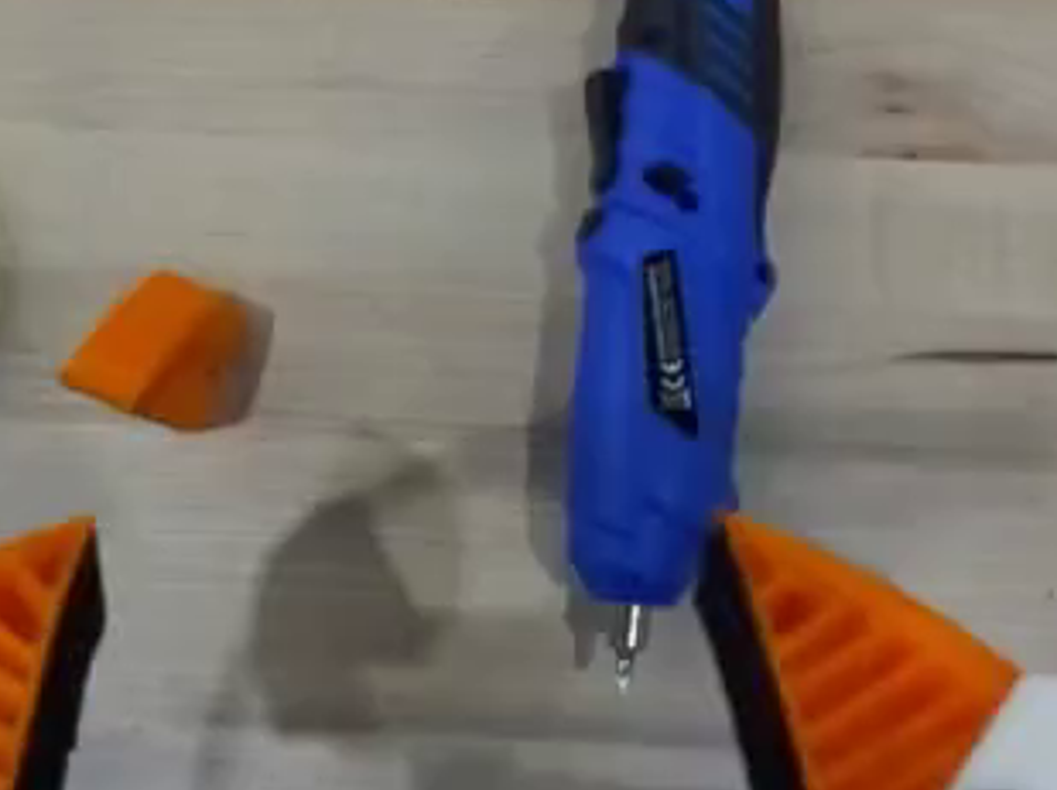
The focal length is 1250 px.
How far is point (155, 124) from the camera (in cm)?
38.4
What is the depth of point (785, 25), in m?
0.38
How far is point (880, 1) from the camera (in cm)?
37.7
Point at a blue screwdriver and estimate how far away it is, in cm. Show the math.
Pixel: (685, 97)
Edge pixels: (583, 287), (768, 296)
Size in the image = sqrt((768 - 583)**2 + (296 - 287)**2) = 185 px
Real size ~ 5.1 cm
Distance = focal length * real size / size in the image = 1250 * 5.1 / 185 = 34.5 cm
